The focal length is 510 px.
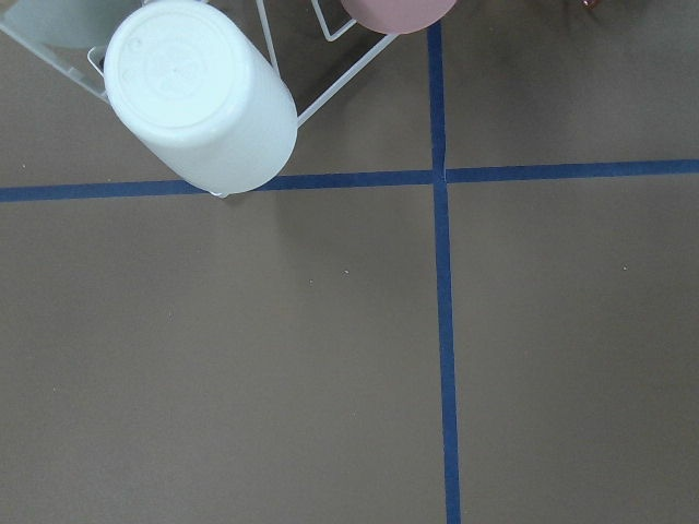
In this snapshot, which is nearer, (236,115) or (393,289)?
(236,115)

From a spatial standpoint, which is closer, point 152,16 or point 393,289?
point 152,16

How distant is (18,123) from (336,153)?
22.2 centimetres

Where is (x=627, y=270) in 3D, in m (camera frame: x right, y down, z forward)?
(0.191, 0.004, 0.349)

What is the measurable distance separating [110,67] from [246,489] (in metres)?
0.282

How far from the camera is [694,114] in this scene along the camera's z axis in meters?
0.348

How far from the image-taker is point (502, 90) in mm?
349

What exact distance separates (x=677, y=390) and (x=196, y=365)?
1.093 ft

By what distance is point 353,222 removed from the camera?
13.79 inches

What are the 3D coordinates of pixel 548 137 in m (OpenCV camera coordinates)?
(0.136, -0.088, 0.349)

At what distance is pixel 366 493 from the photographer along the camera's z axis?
1.153 ft

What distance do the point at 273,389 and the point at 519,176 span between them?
0.735 ft

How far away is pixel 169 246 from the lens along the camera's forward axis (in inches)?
13.81

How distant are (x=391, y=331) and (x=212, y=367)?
126 mm

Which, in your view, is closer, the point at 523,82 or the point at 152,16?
the point at 152,16

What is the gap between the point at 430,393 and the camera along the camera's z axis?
351 mm

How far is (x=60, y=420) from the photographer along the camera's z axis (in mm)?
352

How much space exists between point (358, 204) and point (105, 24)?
0.589 feet

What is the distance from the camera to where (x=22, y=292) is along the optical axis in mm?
351

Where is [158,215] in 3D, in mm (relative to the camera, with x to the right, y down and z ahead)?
(-132, -34, 350)

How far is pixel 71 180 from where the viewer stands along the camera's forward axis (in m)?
0.350
